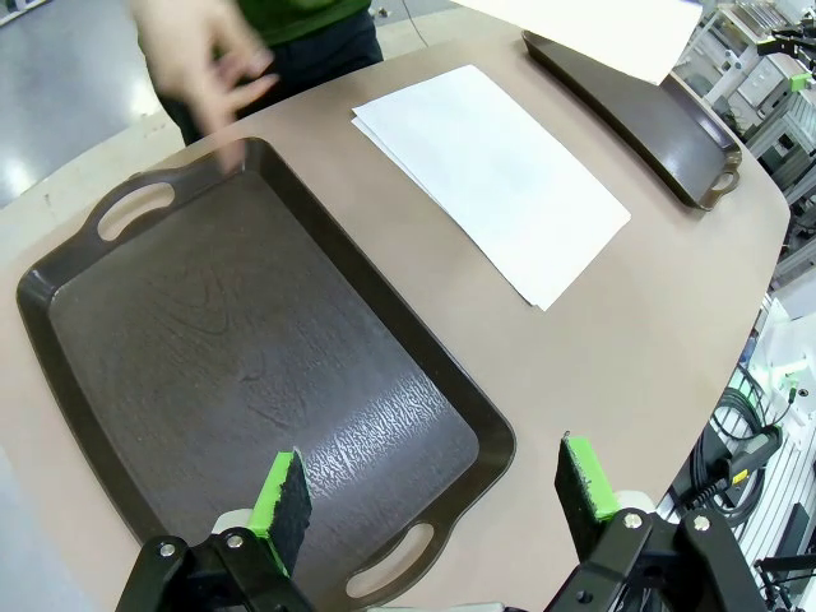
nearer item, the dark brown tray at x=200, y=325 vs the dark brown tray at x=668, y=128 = the dark brown tray at x=200, y=325
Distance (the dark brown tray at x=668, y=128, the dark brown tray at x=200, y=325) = 29.2 inches
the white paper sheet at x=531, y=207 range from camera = 19.5 inches
